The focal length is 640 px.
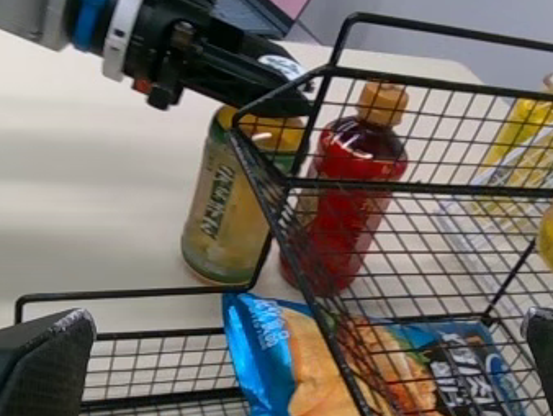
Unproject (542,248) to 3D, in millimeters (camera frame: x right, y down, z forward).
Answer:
(120, 19, 288)

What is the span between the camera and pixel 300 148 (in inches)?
10.90

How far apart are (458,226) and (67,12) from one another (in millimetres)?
372

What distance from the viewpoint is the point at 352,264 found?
445mm

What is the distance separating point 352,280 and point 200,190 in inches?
5.32

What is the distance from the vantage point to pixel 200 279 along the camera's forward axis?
1.432 ft

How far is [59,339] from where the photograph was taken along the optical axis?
85 millimetres

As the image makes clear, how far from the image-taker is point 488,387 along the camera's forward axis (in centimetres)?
31.8

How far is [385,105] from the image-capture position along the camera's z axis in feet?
1.281

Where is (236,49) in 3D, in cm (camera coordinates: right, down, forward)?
(-2.3, -9.0, 37.9)

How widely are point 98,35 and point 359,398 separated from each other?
25.3 centimetres

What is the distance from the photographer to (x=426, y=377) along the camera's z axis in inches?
11.84

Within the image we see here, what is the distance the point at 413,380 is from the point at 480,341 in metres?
0.078

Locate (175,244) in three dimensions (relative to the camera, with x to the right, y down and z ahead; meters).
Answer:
(-0.072, 0.028, 0.459)

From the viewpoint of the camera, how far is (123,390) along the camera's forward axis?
34.4 cm

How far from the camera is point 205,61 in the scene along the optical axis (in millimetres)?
340

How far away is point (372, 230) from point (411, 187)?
131 millimetres

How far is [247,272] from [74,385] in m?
0.333
